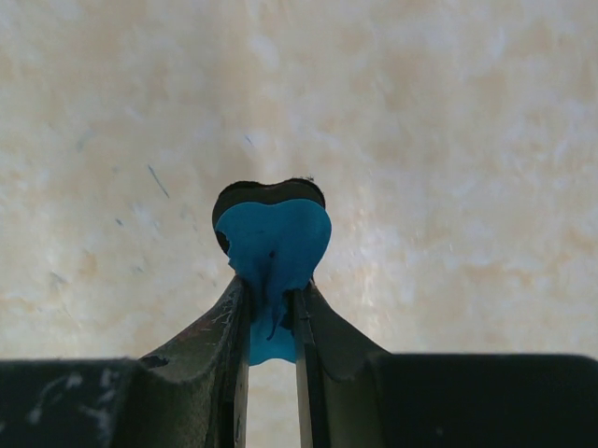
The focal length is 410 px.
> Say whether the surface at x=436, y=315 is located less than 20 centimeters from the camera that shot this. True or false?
false
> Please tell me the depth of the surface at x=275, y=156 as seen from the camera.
27.0 centimeters
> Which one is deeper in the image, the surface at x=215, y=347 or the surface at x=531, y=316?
the surface at x=531, y=316
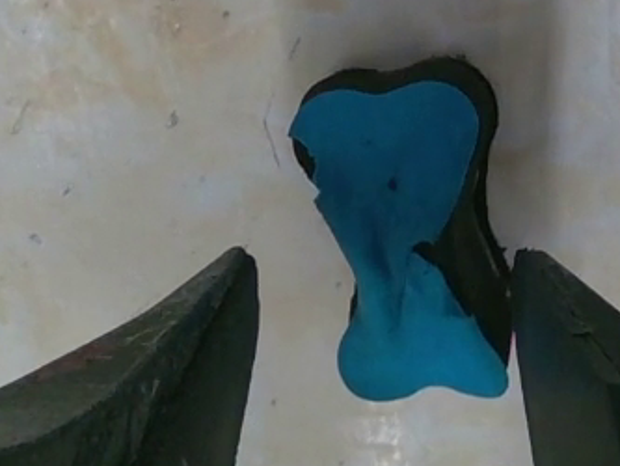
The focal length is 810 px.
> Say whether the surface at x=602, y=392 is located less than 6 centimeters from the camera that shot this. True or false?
false
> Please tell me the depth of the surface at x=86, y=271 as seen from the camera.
20.5 centimeters
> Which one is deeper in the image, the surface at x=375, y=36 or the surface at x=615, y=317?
the surface at x=375, y=36
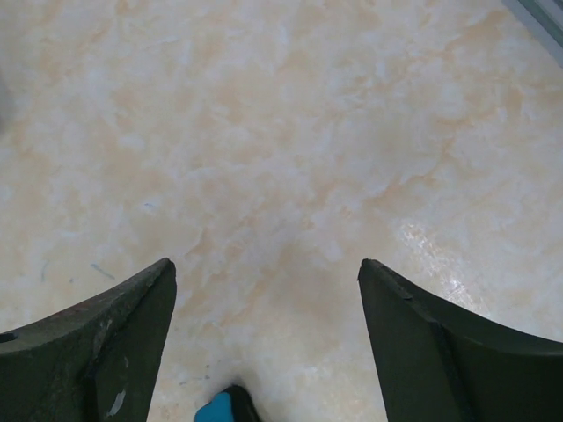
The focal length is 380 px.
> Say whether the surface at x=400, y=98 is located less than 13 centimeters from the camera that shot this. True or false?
false
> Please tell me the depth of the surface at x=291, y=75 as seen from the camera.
30.3 centimeters
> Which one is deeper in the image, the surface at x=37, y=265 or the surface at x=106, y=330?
the surface at x=37, y=265
